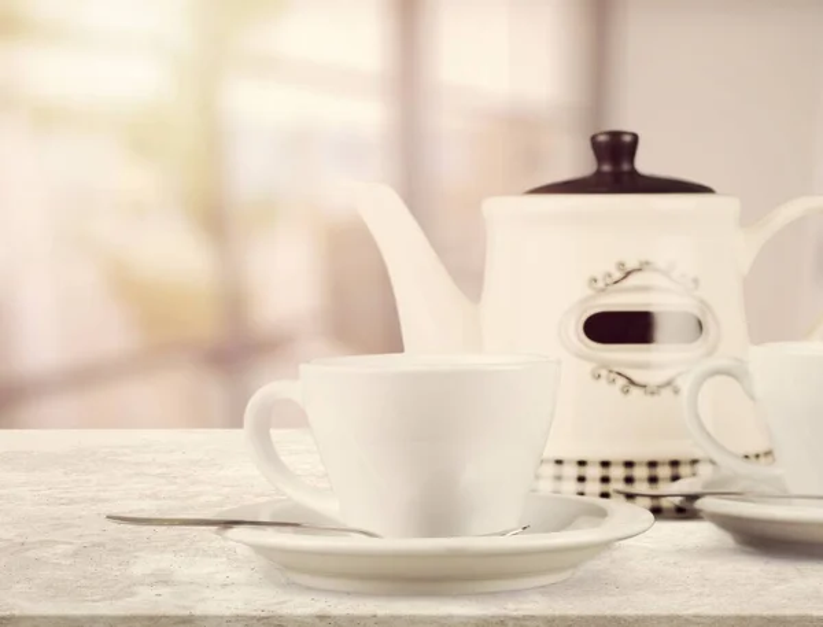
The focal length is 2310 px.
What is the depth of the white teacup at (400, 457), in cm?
77.9
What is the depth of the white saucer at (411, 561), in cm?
73.6
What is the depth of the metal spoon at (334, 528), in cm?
78.0
